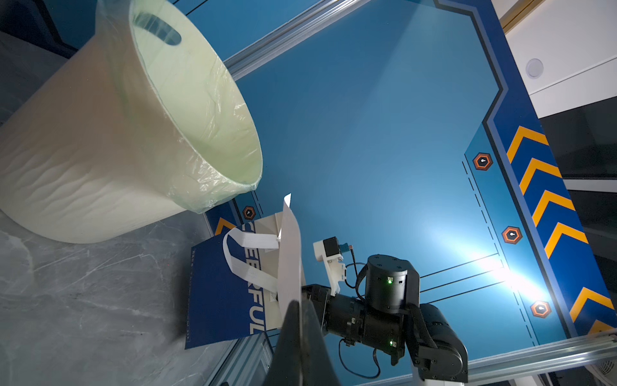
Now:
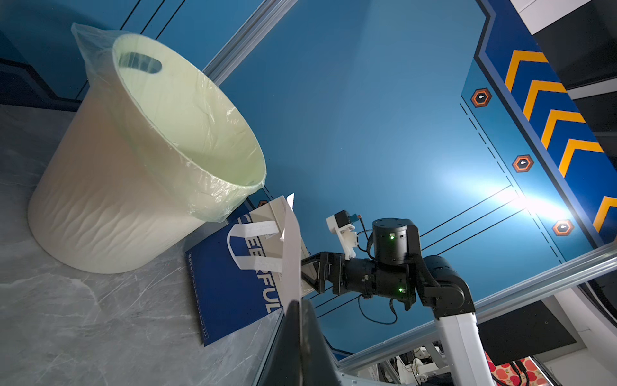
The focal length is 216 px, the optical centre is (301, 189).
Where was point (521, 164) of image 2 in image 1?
[510, 235]
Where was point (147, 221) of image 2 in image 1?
[118, 192]
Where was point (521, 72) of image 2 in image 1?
[522, 147]
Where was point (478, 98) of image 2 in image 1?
[480, 161]
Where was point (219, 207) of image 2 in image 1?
[202, 196]
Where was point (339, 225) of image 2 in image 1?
[328, 253]
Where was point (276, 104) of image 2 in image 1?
[286, 114]
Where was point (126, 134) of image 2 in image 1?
[120, 88]
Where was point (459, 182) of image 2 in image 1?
[446, 240]
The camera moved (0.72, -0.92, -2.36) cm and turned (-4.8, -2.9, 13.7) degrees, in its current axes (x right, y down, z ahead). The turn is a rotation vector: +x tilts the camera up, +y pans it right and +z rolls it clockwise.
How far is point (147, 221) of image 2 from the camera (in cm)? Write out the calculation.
In image 1: (118, 192)
Lens distortion: small
Without the rotation = (118, 192) rotated by (4.8, 2.9, -13.7) degrees = (140, 214)
Disparity in x = 140 − 147 = -7 px, too small to triangulate
Depth by eye ≈ 30.4 cm
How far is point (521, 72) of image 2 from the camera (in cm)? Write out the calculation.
In image 1: (522, 147)
Lens distortion: small, but non-square pixels can throw off triangulation
Depth by eye ≈ 53.6 cm
